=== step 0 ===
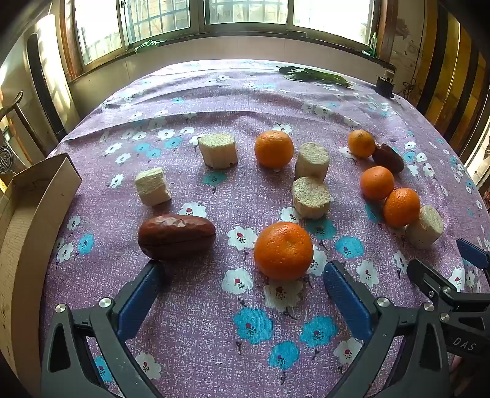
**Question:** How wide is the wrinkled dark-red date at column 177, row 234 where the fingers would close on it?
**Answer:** 2.7 centimetres

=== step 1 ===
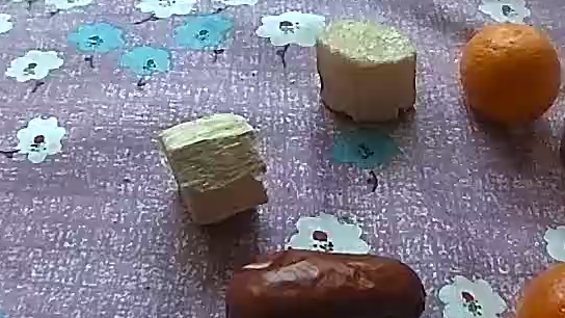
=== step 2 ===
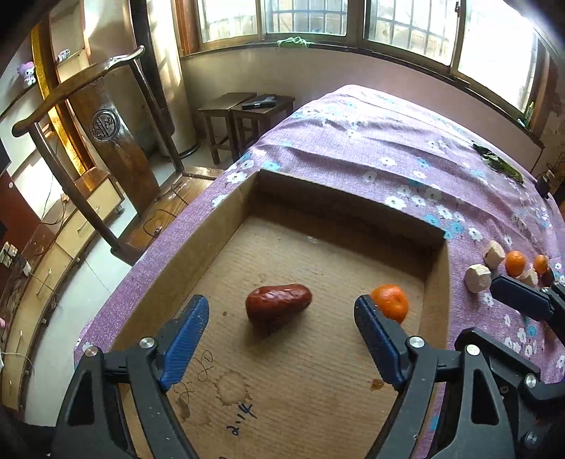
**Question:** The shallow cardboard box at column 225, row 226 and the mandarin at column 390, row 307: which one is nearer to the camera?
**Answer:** the mandarin

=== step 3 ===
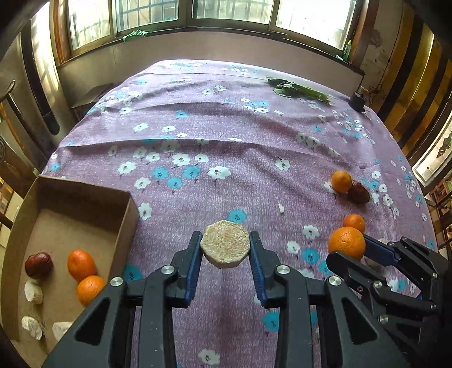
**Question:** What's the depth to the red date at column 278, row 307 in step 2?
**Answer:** 13.8 centimetres

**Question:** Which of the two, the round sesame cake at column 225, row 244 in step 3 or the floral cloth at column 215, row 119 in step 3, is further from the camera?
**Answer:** the floral cloth

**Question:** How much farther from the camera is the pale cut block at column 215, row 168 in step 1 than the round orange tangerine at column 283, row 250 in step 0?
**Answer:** 7.3 centimetres

